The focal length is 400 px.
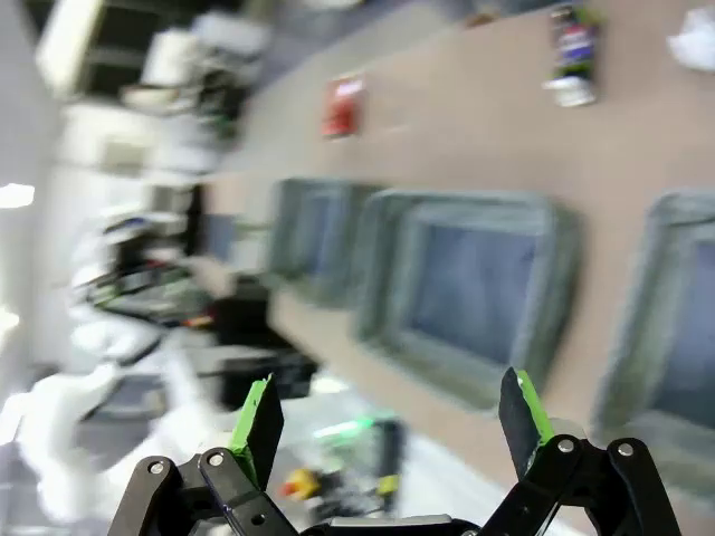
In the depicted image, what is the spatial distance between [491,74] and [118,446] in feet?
14.096

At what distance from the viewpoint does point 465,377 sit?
492 mm

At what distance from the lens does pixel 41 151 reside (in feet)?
11.826

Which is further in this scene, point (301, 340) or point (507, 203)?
point (301, 340)

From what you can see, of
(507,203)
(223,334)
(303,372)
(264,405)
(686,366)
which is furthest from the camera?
(303,372)

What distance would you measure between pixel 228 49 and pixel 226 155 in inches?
52.76

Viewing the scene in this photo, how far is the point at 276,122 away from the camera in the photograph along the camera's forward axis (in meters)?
3.688

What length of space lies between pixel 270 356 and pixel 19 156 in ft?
10.599

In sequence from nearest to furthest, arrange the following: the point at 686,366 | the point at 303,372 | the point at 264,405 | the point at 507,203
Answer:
the point at 264,405
the point at 686,366
the point at 507,203
the point at 303,372

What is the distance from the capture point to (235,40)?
410.5cm

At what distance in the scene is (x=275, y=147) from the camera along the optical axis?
3.614 m

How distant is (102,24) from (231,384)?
481.7cm

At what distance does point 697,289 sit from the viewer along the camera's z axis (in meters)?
0.269

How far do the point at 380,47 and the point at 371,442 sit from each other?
2.424m

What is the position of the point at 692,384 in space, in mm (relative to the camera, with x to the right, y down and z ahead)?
(299, 94, 265)

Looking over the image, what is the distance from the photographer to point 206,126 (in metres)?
4.703

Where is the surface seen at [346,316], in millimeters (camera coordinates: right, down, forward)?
(-13, 69, 745)

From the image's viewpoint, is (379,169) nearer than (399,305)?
No

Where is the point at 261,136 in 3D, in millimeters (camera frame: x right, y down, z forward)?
(-929, -1430, 3906)

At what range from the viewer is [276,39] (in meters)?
4.037

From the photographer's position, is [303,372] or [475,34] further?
[303,372]

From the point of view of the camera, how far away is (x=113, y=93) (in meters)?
4.175

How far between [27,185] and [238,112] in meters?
2.693
